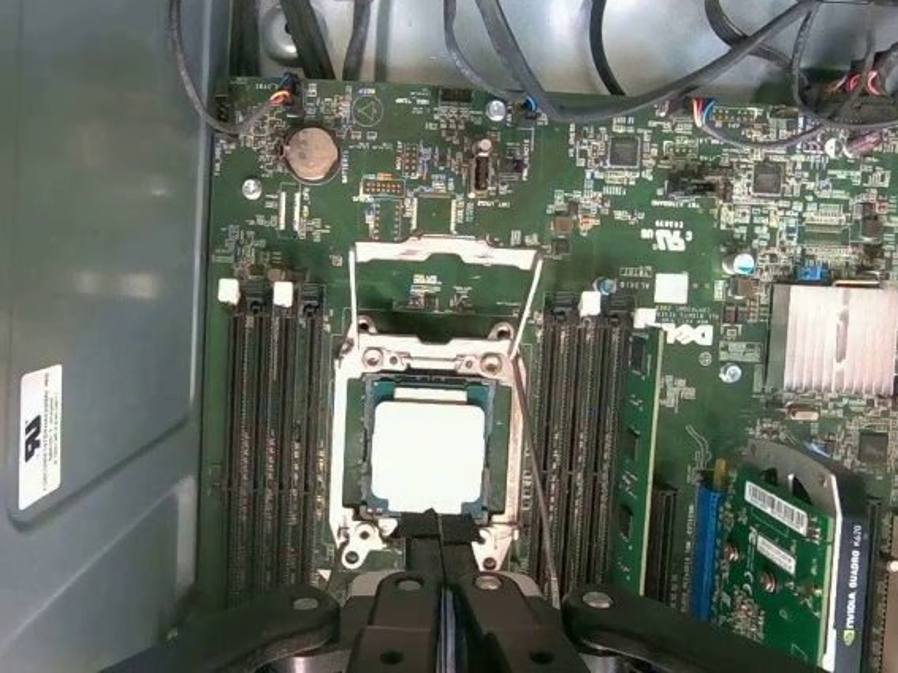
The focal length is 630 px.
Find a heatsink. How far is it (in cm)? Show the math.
Pixel: (833, 344)
Endpoints: (771, 336), (897, 343)
Apparent span = √((897 - 771)² + (343 - 336)²) = 126 px
True span ≈ 4.8 cm
Depth = focal length × true span / apparent span = 630 × 4.8 / 126 = 24.0 cm
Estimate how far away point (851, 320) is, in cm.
24.2
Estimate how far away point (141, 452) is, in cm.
20.1
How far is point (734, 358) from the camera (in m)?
0.253
